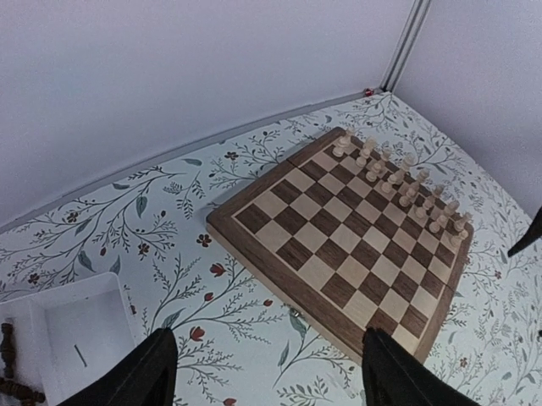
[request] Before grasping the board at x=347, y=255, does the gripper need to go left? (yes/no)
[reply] No.
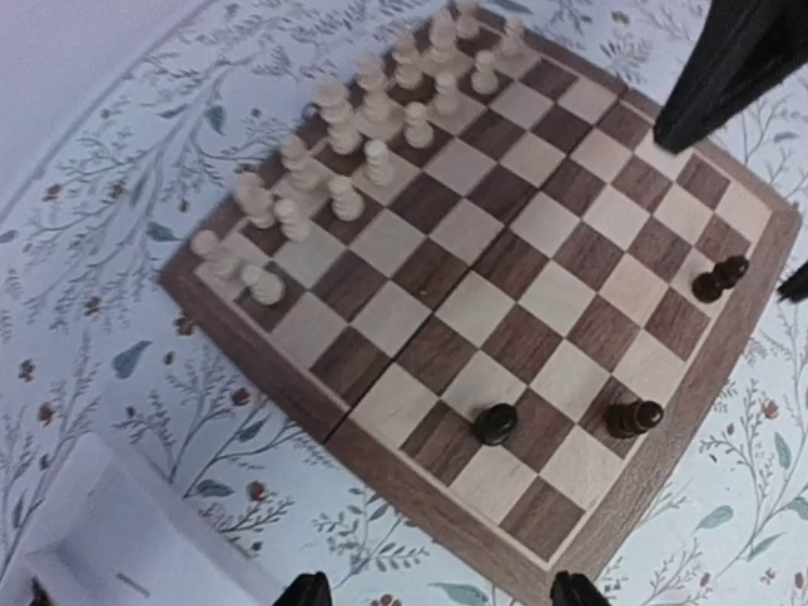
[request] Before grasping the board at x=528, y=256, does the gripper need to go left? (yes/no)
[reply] No.
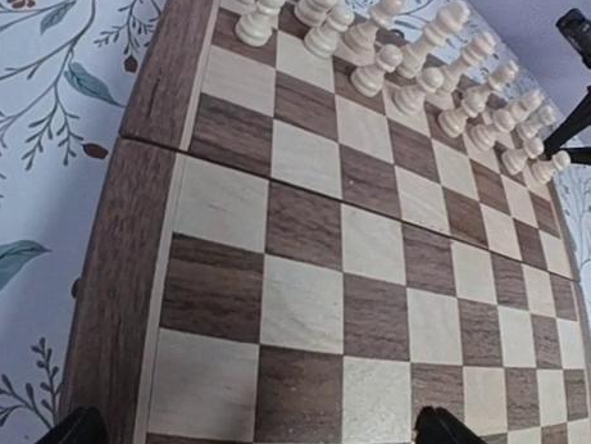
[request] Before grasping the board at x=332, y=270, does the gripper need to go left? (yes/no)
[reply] No.
